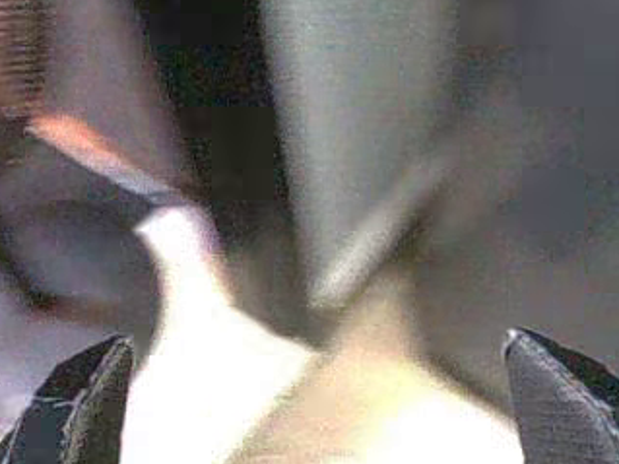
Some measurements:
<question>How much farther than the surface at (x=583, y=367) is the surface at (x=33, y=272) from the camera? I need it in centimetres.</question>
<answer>About 77.4 centimetres further away.</answer>
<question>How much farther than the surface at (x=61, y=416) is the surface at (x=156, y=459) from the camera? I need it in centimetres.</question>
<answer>About 67.6 centimetres further away.</answer>
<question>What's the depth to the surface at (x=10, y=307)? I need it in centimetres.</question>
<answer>Maybe 84.6 centimetres.</answer>
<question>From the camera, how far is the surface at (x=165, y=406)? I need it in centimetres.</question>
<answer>78.7 centimetres from the camera.</answer>
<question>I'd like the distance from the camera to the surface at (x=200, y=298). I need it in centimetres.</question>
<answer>85.6 centimetres, roughly.</answer>
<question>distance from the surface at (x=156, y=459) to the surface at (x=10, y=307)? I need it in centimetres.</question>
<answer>24.4 centimetres</answer>
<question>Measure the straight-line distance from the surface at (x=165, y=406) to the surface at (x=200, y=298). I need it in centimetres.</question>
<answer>Just about 12.8 centimetres.</answer>
